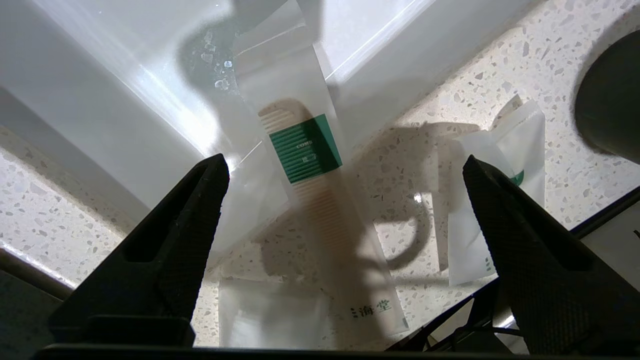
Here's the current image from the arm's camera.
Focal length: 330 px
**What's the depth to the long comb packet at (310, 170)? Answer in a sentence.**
From where the picture was taken, the long comb packet at (310, 170) is about 16.6 cm away.

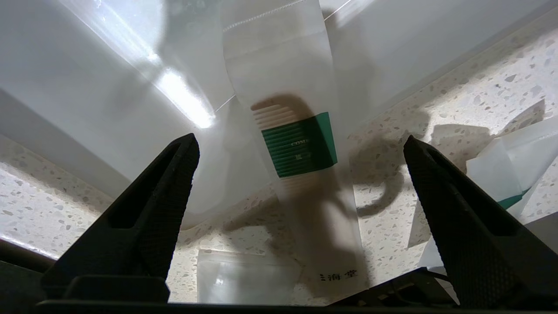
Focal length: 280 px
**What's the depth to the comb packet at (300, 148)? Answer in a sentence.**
From where the picture was taken, the comb packet at (300, 148) is about 12.5 cm away.

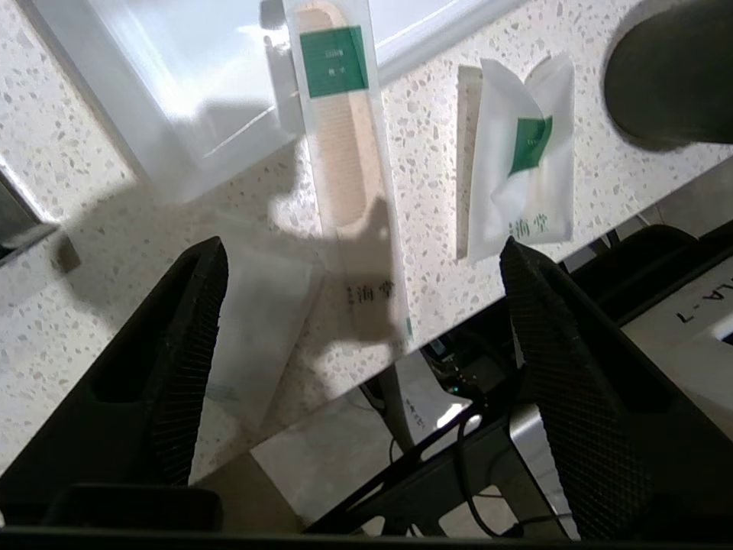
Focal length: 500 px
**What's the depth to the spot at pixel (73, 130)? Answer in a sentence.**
From where the picture was taken, the spot at pixel (73, 130) is about 21.5 cm away.

